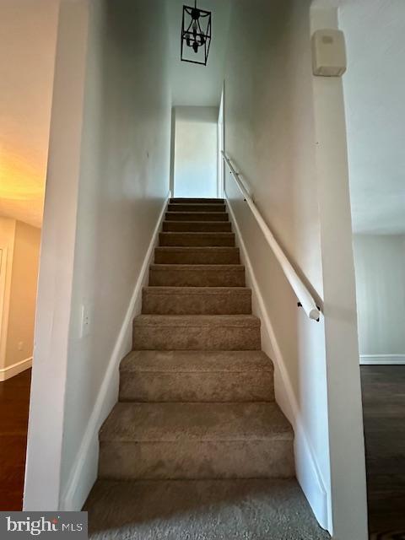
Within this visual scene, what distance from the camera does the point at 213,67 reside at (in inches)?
152

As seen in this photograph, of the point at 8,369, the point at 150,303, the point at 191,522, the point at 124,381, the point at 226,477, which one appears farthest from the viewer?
the point at 8,369

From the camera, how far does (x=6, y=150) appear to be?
2059 mm

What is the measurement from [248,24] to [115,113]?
170 cm

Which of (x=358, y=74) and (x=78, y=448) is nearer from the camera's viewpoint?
(x=78, y=448)

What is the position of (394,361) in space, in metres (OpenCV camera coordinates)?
(2.99, 1.43, 3.83)

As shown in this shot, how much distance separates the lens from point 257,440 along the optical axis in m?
1.04

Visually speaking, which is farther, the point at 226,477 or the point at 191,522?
the point at 226,477

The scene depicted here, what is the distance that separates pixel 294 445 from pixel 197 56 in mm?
4634

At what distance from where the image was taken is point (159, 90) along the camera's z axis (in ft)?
9.42

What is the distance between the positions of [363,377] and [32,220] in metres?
5.20

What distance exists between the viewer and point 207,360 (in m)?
1.37

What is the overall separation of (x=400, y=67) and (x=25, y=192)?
132 inches

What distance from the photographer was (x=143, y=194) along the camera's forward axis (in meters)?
2.09

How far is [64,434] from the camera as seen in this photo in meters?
0.82

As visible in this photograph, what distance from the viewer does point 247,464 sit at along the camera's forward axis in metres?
1.04

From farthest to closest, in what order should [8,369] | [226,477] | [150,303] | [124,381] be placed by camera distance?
[8,369] > [150,303] > [124,381] > [226,477]

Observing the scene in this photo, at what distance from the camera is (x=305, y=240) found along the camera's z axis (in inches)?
38.4

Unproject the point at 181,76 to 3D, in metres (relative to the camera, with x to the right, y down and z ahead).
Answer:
(-0.34, -3.21, 4.07)

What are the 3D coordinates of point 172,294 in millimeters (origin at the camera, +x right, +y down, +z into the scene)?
(-232, 192, 1898)

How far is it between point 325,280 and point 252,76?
1.89 metres

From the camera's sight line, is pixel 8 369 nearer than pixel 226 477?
No

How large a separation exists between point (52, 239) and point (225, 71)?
392 centimetres
